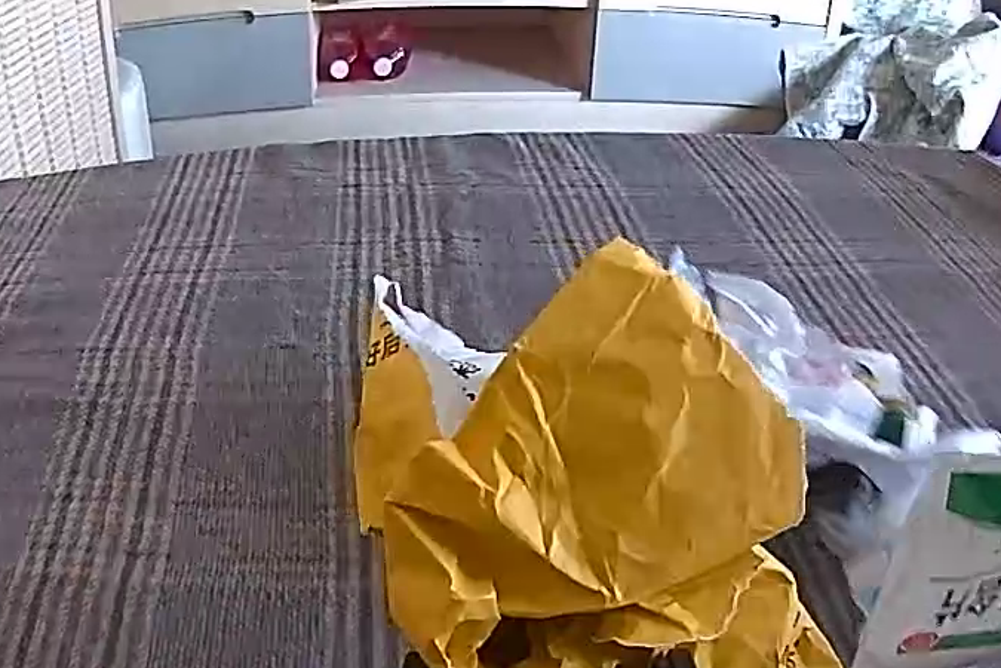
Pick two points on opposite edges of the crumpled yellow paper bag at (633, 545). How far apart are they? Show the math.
Real size ~ 5.4 cm
Endpoints: (384, 603), (806, 505)
Apparent size = sqrt((806 - 384)**2 + (603 - 505)**2) = 433 px
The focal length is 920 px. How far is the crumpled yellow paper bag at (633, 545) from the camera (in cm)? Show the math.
Distance = focal length * real size / apparent size = 920 * 5.4 / 433 = 11.5 cm
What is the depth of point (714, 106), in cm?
166.7
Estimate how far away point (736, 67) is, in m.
1.62
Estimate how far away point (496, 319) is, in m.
0.44
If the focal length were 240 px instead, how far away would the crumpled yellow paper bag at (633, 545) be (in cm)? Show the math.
Distance = focal length * real size / apparent size = 240 * 5.4 / 433 = 3.0 cm
